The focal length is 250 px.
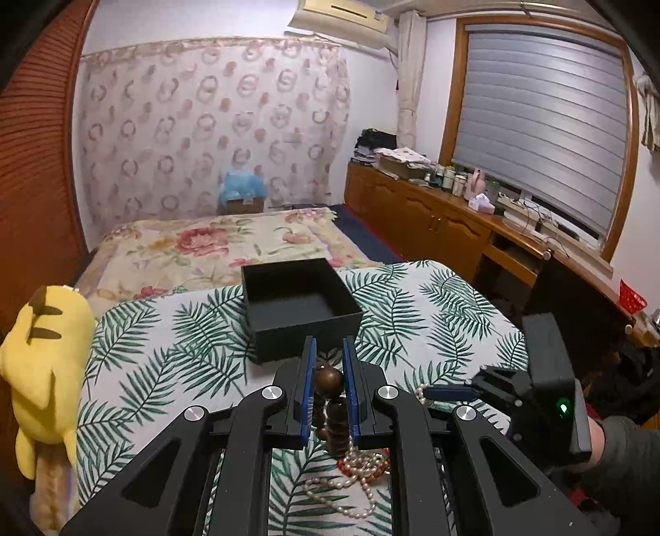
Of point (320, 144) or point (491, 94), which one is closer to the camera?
point (491, 94)

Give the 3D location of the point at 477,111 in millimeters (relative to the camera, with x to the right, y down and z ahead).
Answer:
(1140, -1309, 1388)

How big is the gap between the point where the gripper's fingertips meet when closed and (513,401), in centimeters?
18.1

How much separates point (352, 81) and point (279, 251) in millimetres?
1828

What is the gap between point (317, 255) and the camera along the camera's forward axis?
1.08 metres

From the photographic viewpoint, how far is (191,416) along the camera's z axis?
6.2 centimetres

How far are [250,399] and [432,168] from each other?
6.598ft

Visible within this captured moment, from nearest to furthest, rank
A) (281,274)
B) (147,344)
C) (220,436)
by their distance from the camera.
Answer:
(220,436) < (147,344) < (281,274)

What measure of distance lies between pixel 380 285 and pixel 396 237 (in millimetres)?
1495

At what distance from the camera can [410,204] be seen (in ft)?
5.46

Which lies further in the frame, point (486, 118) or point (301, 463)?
point (486, 118)

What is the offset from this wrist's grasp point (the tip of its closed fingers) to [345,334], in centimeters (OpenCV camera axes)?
(2.0, 3.0, 17.1)

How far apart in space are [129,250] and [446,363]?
1.22 m

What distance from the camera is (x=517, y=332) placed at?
0.37 metres

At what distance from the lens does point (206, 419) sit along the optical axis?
6.2cm

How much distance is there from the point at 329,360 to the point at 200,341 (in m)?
0.17

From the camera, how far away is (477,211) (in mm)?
1288

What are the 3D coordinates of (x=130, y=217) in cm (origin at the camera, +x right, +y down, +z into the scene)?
(-163.0, -51.5, 155.9)

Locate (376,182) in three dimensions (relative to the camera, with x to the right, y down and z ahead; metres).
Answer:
(0.384, -0.804, 1.936)

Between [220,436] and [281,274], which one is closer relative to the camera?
[220,436]

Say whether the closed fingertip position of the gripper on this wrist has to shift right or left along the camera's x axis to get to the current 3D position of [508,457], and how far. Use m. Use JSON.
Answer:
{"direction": "right", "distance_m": 0.048}

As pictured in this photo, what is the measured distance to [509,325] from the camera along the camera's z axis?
38.9cm

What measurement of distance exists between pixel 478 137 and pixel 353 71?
1233mm

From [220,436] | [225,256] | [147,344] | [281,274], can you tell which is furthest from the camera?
[225,256]

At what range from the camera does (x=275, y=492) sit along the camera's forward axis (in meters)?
0.16

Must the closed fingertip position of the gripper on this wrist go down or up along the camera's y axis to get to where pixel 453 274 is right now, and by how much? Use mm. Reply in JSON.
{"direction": "up", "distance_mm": 49}

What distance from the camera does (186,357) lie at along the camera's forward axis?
26.3cm
